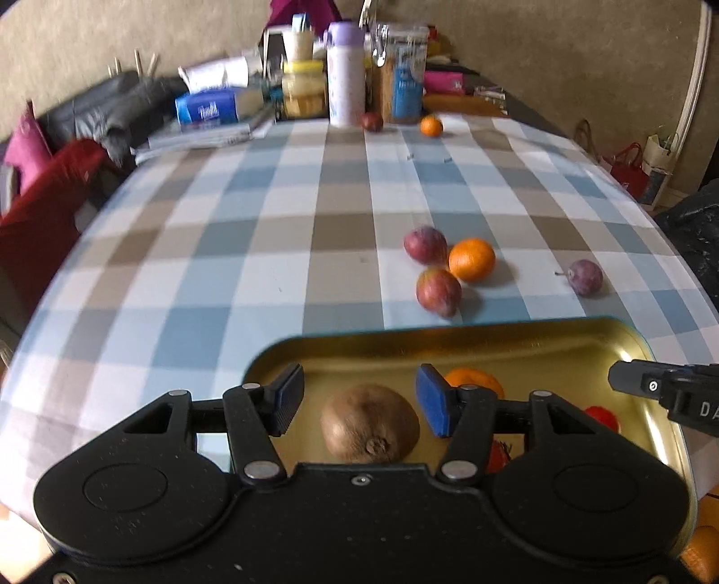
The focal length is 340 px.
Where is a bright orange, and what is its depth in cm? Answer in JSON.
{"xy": [472, 258], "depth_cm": 26.5}
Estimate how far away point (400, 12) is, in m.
1.143
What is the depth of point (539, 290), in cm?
28.1
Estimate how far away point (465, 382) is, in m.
0.188
